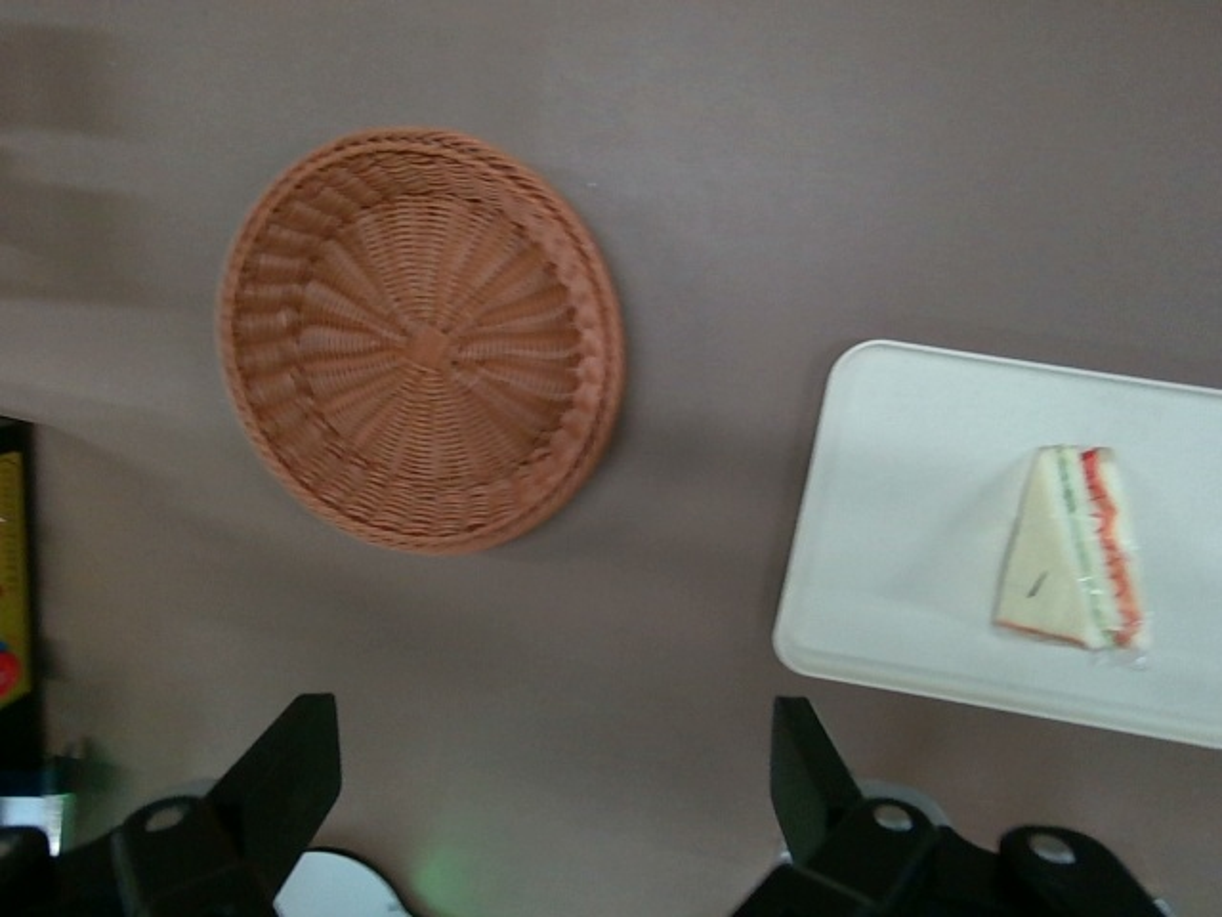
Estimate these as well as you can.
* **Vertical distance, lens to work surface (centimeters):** 55.1
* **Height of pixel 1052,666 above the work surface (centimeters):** 0.0
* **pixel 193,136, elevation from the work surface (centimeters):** 0.0
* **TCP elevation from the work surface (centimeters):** 40.8
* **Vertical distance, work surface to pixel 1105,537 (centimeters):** 5.9
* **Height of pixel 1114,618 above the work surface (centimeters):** 9.7
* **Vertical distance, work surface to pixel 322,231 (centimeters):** 2.2
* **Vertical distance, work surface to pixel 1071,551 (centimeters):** 6.5
